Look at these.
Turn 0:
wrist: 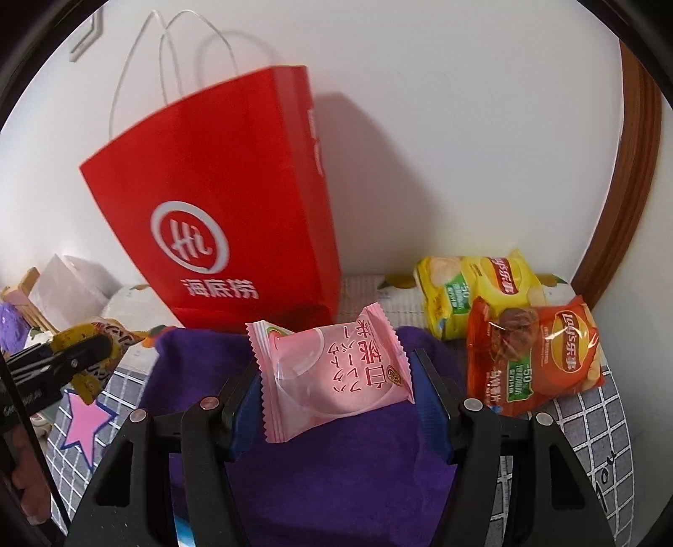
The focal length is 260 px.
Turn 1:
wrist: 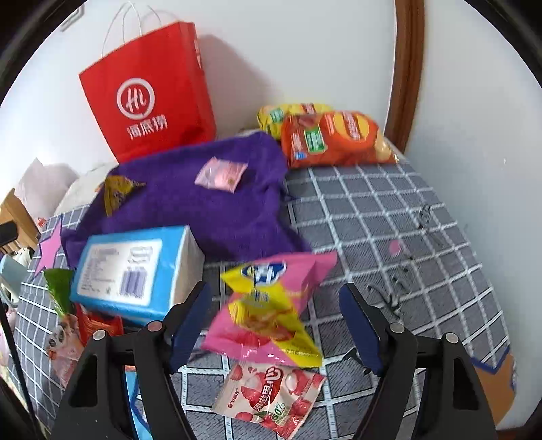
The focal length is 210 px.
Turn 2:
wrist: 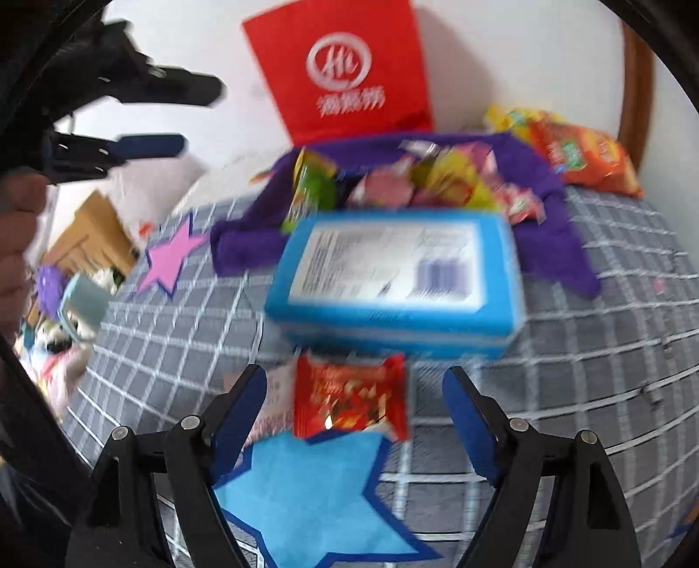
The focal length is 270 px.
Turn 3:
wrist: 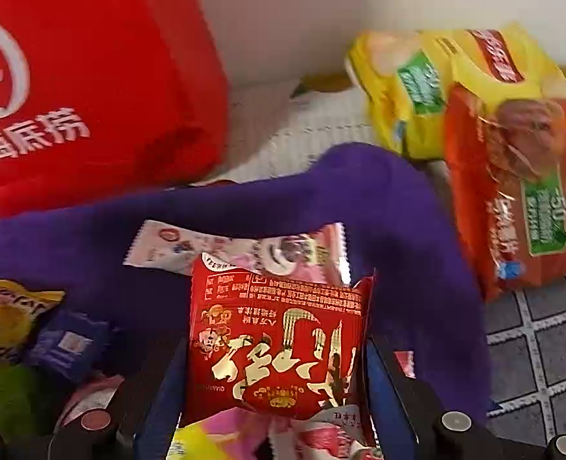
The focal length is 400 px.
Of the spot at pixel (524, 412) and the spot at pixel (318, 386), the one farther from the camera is the spot at pixel (524, 412).
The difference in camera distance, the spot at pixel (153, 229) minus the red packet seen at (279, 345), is 12.5 cm.
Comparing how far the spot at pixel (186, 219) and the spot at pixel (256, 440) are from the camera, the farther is the spot at pixel (186, 219).
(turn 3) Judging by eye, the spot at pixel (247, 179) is 28.0 cm from the camera.
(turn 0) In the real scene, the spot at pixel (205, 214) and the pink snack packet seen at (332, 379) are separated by 16.0 cm, point to point.
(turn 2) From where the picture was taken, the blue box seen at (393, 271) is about 15.4 cm away.
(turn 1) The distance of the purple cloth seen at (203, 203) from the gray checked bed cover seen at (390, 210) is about 25.8 cm.
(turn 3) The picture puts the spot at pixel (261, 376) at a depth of 10.1 cm.
